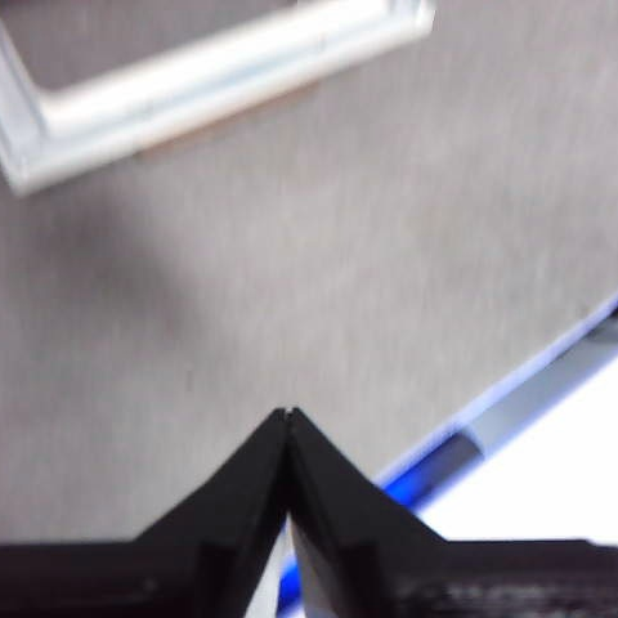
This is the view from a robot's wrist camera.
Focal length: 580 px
Operator: how far to strafe and how far to raise or lower to aim at the blue strip at (431, 465)
Robot: right: 8.7 cm / down: 14.2 cm
Operator: From the fingertips, how far forward (along the gripper axis) is the blue strip at (431, 465)?
Robot: roughly 19.4 cm
